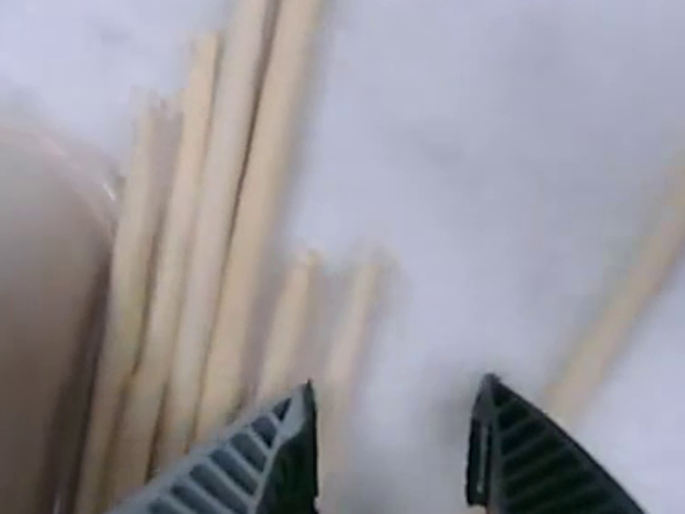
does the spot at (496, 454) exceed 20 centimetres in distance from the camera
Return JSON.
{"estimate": false}
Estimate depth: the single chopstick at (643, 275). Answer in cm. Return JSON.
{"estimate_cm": 12.5}
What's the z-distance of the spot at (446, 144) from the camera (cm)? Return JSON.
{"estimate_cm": 12.7}
